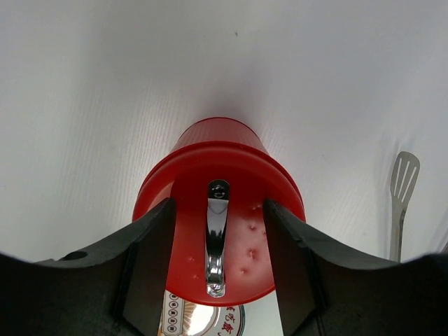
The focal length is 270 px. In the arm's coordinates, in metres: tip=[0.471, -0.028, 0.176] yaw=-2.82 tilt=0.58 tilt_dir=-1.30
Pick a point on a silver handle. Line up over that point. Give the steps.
Silver handle: pixel (217, 234)
Going straight down, the gripper lands at: (221, 205)
Error right in the image: about -0.002 m
Error up in the image: about -0.016 m
Image right, in the arm's axes = (cos(yaw), sin(yaw)) = (cos(-2.82), sin(-2.82)) = (-0.949, -0.316)
Image up, in the arm's axes = (-sin(yaw), cos(yaw)) = (0.316, -0.949)
Move = error right * image right + error up * image up = -0.002 * (-0.949, -0.316) + (-0.016) * (0.316, -0.949) = (-0.003, 0.016) m
Goal = tip + move = (0.471, -0.028) + (-0.003, 0.016) = (0.468, -0.012) m
Distance to move = sqrt((-0.003)^2 + 0.016^2) = 0.016 m
Lined up before the move (within 0.02 m)? 0.016 < 0.02, so yes
